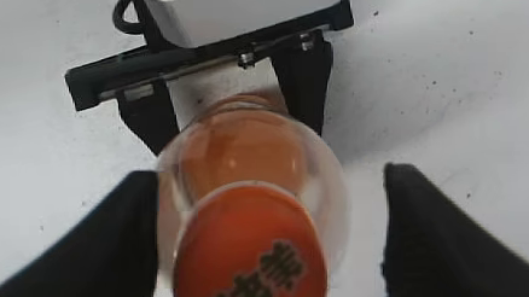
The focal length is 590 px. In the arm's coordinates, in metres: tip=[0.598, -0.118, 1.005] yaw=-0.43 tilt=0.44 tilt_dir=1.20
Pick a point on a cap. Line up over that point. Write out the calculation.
Cap: pixel (249, 289)
Where the gripper would land: (272, 216)
Offset right in the image ≈ -0.004 m
Offset up in the image ≈ -0.010 m
Image right, in the arm's axes = (cos(yaw), sin(yaw)) = (cos(-0.43), sin(-0.43)) = (0.909, -0.417)
Image up, in the arm's axes = (-sin(yaw), cos(yaw)) = (0.417, 0.909)
Move = offset right × image right + offset up × image up = -0.004 × (0.909, -0.417) + (-0.010) × (0.417, 0.909) = (-0.008, -0.007) m
Target = tip + move = (0.598, -0.118) + (-0.008, -0.007) = (0.590, -0.125) m
Distance to move = √((-0.008)² + (-0.007)²) = 0.011 m
Lined up already (within 0.02 m)? 0.011 < 0.02, so yes
